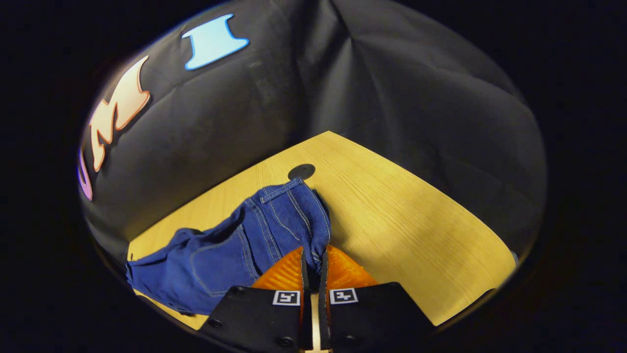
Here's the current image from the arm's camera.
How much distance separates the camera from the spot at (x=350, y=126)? 0.494 meters or so.
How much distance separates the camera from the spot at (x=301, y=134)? 0.437 meters or so.
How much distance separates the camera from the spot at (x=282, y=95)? 0.346 meters or so.
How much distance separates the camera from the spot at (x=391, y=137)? 0.569 meters or so.
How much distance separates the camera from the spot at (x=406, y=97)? 0.405 meters or so.
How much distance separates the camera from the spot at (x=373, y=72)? 0.405 meters or so.
